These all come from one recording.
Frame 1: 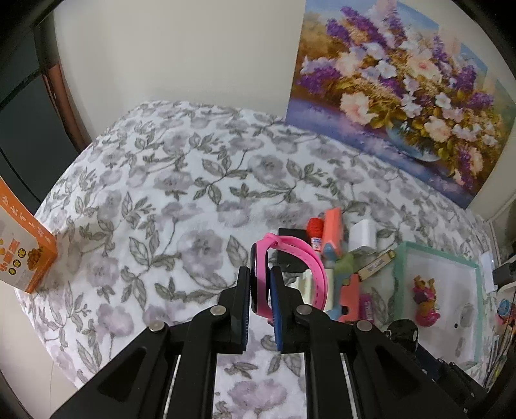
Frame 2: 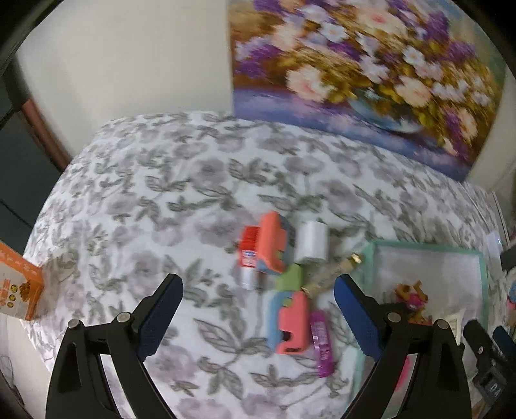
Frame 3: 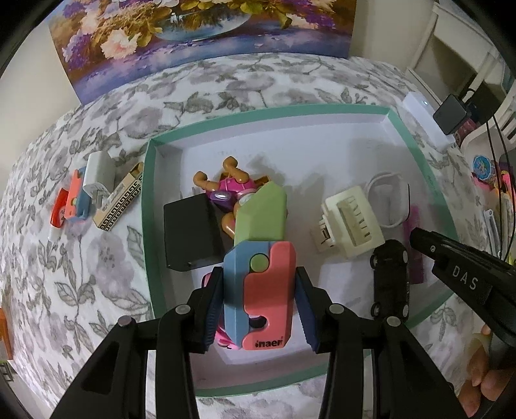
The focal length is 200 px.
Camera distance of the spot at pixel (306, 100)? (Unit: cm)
22 centimeters
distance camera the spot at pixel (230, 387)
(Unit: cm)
11 centimeters
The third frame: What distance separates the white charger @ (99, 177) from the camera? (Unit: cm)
15 centimeters
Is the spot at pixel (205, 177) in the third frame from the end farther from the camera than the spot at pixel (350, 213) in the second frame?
yes
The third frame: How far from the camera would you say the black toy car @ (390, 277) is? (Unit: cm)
13 centimeters
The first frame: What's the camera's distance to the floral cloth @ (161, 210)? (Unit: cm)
29 centimeters
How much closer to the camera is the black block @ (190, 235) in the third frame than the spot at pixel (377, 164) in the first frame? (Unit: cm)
24 centimeters
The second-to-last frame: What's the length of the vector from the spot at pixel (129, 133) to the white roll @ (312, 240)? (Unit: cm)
51 centimeters
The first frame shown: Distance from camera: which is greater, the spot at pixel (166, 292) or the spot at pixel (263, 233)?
the spot at pixel (263, 233)
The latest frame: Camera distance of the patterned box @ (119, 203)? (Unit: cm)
16 centimeters
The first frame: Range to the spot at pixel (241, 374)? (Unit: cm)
18 centimeters
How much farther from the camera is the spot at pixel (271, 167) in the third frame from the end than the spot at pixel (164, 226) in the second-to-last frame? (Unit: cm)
8 centimeters
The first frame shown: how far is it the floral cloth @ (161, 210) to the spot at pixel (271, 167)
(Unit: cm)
20 centimeters
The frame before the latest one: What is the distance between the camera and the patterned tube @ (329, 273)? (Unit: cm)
21 centimeters
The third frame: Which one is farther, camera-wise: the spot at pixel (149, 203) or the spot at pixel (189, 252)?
the spot at pixel (149, 203)
